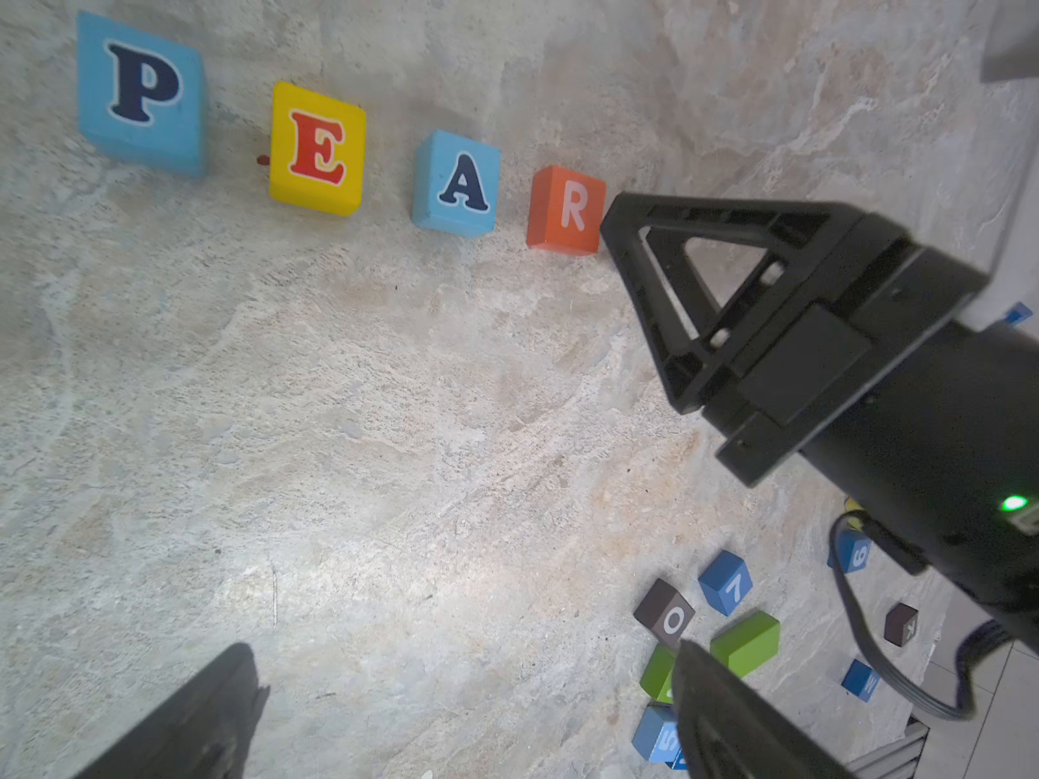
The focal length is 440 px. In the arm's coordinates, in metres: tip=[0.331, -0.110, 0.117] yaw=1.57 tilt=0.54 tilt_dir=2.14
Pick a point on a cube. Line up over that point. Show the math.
Cube: pixel (570, 196)
Going straight down, the gripper lands at: (359, 491)
Offset right in the image ≈ 0.093 m
Offset up in the image ≈ 0.116 m
Image right, in the arm's axes = (cos(yaw), sin(yaw)) = (cos(1.57), sin(1.57)) = (0.001, 1.000)
Image up, in the arm's axes = (-sin(yaw), cos(yaw)) = (-1.000, 0.001)
Move = offset right × image right + offset up × image up = 0.093 × (0.001, 1.000) + 0.116 × (-1.000, 0.001) = (-0.116, 0.093) m
Target = tip + move = (0.331, -0.110) + (-0.116, 0.093) = (0.215, -0.017) m
Distance to move = √((-0.116)² + 0.093²) = 0.149 m
Already lined up (within 0.02 m)? 0.149 ≥ 0.02, so no
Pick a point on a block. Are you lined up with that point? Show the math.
Block: pixel (141, 76)
Going straight down, the gripper lands at: (359, 491)
Offset right in the image ≈ -0.057 m
Offset up in the image ≈ 0.130 m
Image right, in the arm's axes = (cos(yaw), sin(yaw)) = (cos(1.57), sin(1.57)) = (0.001, 1.000)
Image up, in the arm's axes = (-sin(yaw), cos(yaw)) = (-1.000, 0.001)
Move = offset right × image right + offset up × image up = -0.057 × (0.001, 1.000) + 0.130 × (-1.000, 0.001) = (-0.130, -0.057) m
Target = tip + move = (0.331, -0.110) + (-0.130, -0.057) = (0.201, -0.167) m
Distance to move = √((-0.130)² + (-0.057)²) = 0.142 m
Lined up (within 0.02 m)? 0.142 ≥ 0.02, so no
